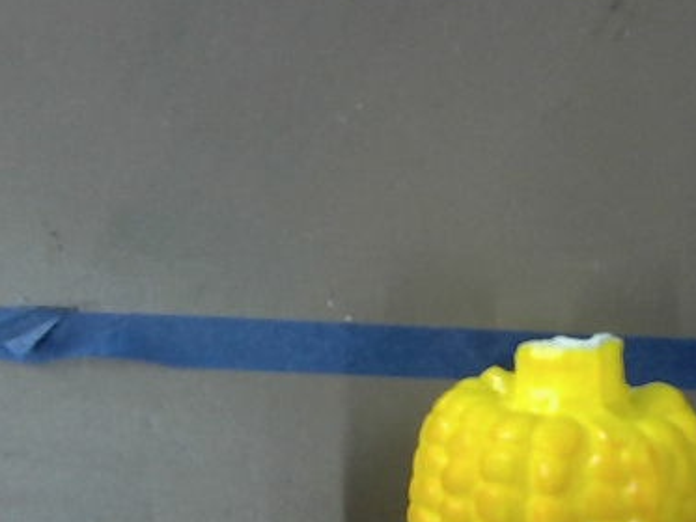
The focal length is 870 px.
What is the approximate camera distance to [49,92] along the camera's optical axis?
0.17m

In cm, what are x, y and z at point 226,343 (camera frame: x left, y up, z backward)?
(2.2, -1.6, -16.5)

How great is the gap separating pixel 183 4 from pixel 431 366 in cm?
8.0

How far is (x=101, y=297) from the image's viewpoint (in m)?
0.17

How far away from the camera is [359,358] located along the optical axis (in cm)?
16.3

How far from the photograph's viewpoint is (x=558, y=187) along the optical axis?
6.20 inches

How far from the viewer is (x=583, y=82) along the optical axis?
156 millimetres

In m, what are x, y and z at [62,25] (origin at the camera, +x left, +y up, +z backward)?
(0.051, 0.042, -0.165)

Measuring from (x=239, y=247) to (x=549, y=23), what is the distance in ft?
0.23

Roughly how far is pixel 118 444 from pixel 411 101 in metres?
0.09

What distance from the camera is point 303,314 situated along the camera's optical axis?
0.16 m

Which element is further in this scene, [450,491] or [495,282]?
[495,282]

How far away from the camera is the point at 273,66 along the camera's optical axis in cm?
16.2

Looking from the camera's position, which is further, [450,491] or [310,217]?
[310,217]

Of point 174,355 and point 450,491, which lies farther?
point 174,355

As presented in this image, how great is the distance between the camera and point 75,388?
0.553ft

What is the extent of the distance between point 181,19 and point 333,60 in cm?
2.8

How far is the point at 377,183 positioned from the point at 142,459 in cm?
6.9

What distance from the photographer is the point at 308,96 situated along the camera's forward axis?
0.16 meters

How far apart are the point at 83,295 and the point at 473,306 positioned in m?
0.07

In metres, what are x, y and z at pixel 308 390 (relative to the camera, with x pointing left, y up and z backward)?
(0.007, -0.024, -0.164)
